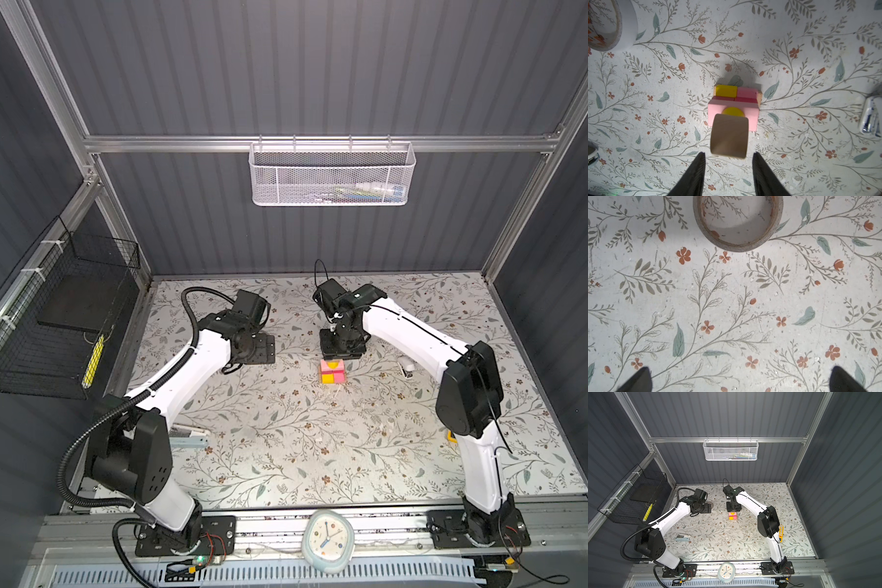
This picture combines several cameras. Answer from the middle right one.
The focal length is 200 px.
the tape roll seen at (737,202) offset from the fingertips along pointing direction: 16.3 cm.
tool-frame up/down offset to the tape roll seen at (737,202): 5.0 cm up.
